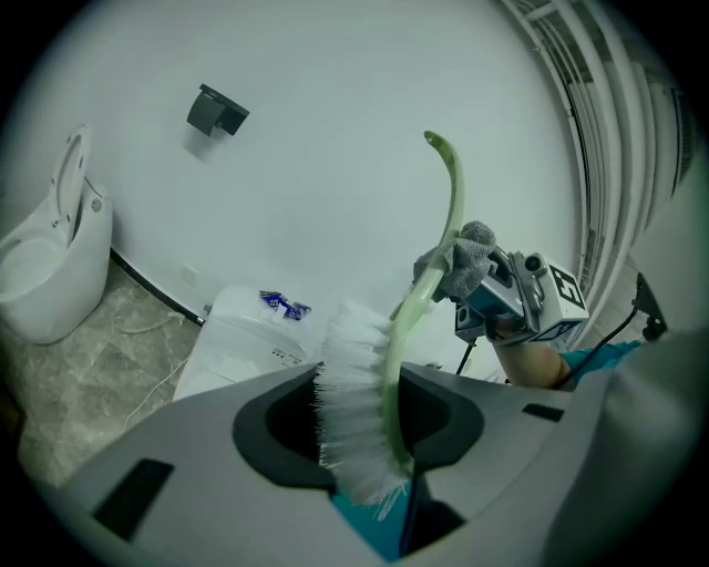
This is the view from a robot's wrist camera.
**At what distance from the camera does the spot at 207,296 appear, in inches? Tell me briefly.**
The spot at 207,296 sits about 27.9 inches away.

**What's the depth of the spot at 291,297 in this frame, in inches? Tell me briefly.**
Depth: 30.6 inches.

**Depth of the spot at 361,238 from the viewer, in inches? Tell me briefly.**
Approximately 26.3 inches.

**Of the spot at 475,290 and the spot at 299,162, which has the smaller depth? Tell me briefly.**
The spot at 475,290 is the nearer one.

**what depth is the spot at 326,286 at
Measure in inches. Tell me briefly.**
Somewhere near 30.2 inches.

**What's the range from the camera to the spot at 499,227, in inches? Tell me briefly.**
27.5 inches.

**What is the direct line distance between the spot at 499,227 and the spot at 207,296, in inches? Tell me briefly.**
Straight line: 62.0 inches.

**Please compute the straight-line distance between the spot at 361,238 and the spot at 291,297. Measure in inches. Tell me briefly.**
It comes to 16.9 inches.

